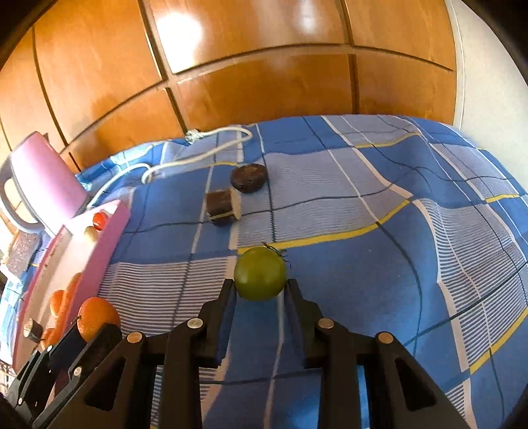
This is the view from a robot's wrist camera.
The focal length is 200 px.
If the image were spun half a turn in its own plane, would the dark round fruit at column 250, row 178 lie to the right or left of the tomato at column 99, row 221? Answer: left
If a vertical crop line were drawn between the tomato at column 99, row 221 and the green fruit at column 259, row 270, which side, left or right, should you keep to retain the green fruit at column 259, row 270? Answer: right
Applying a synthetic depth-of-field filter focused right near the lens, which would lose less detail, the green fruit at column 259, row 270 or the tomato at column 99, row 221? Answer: the green fruit
